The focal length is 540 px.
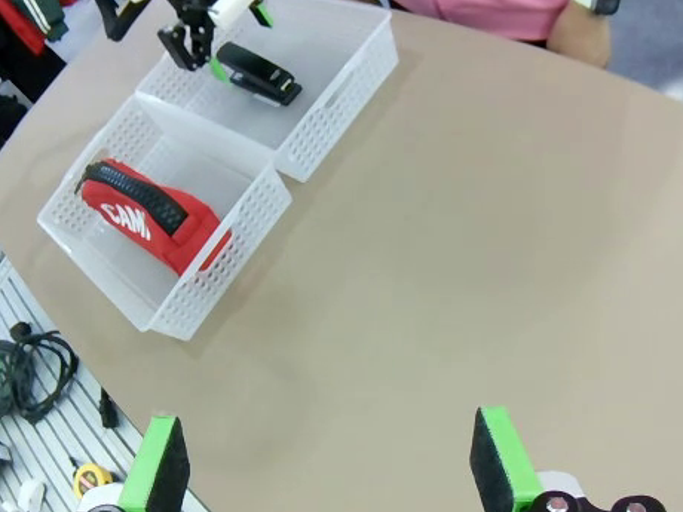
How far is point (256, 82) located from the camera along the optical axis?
25.47 inches

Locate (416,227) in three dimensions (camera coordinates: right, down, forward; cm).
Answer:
(7.2, -2.7, 51.7)

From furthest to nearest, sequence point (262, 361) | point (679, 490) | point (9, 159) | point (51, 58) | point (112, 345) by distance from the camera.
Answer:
point (51, 58)
point (9, 159)
point (112, 345)
point (262, 361)
point (679, 490)

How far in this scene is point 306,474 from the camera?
1.468 ft

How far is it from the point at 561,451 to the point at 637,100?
1.178ft

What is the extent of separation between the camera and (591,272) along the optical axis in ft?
1.433

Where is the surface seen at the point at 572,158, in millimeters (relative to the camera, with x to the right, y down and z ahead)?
(225, -96, 489)

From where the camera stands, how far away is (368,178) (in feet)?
1.841

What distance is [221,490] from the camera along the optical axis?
0.467 meters

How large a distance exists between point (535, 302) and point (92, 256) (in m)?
0.524

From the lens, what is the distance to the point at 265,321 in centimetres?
53.1

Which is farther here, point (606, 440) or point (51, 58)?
point (51, 58)

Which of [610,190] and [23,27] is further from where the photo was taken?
[23,27]

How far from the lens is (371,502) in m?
0.418

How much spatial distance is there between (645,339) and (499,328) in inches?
5.01

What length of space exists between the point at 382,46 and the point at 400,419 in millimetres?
392

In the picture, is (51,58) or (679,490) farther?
(51,58)

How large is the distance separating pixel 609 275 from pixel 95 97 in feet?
2.722

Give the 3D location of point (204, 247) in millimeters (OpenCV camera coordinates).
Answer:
(-129, -9, 498)

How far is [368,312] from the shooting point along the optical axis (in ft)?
1.629

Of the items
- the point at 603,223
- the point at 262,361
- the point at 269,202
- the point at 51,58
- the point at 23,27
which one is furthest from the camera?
the point at 51,58

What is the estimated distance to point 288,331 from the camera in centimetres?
51.6

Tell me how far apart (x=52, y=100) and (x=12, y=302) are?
0.403 m
